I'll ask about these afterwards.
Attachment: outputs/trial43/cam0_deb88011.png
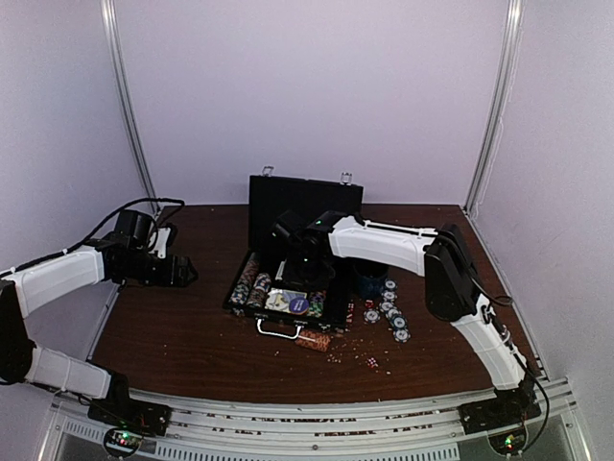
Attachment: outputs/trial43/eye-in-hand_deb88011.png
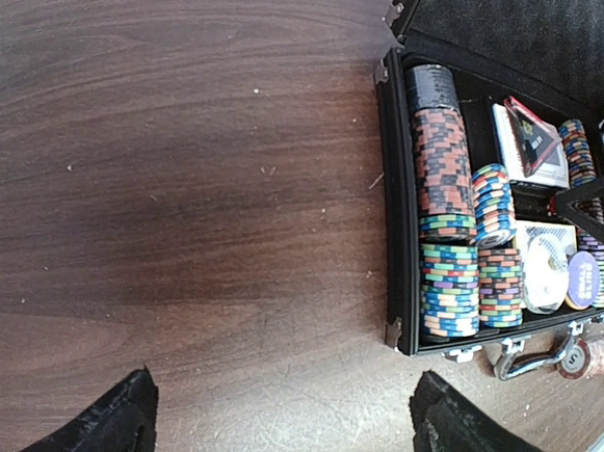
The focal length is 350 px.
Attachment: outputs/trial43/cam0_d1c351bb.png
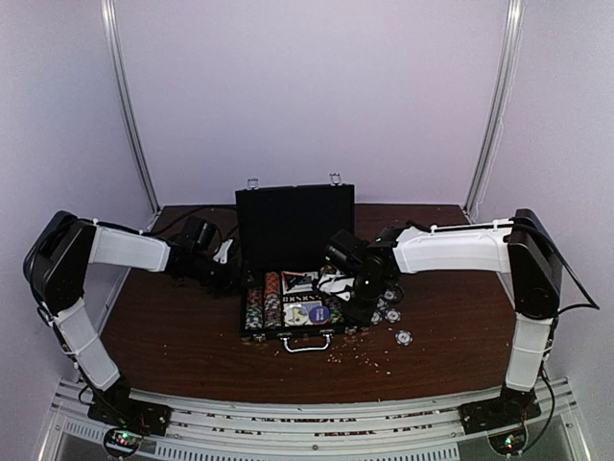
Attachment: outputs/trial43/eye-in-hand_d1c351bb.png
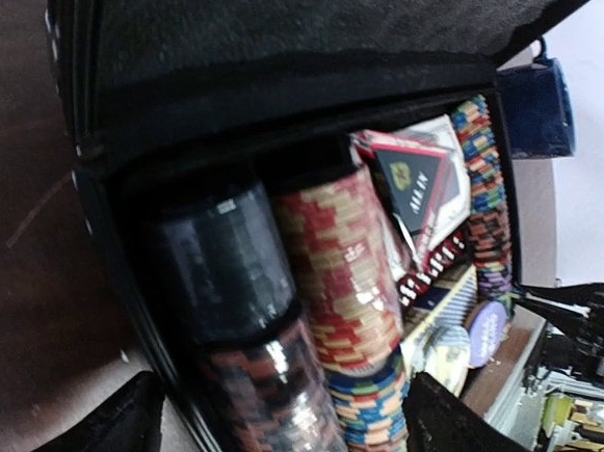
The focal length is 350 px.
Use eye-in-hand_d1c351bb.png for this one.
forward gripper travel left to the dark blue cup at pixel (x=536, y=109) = 17.2 centimetres.
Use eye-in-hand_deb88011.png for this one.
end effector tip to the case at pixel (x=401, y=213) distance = 14.1 centimetres.
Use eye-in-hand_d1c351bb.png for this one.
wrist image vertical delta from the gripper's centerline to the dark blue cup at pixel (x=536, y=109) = 7.1 centimetres up.
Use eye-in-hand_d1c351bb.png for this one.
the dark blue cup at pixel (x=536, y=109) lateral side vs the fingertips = Right.
